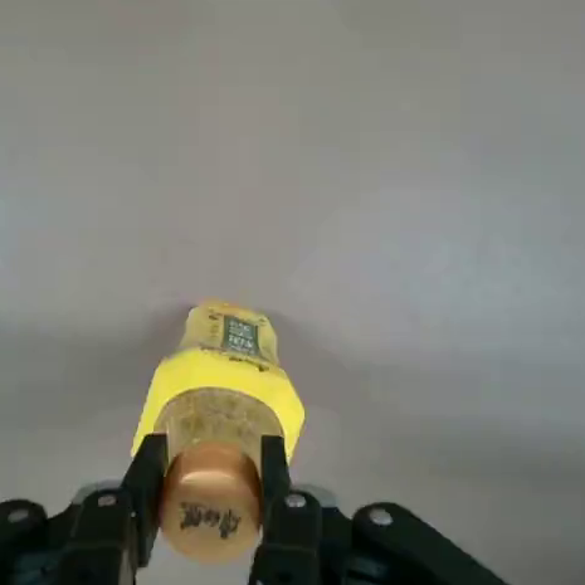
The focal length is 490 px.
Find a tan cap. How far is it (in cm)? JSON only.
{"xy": [211, 487], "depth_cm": 13.4}
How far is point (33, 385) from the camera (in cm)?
37.3
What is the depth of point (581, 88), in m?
0.392
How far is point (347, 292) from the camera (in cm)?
38.3
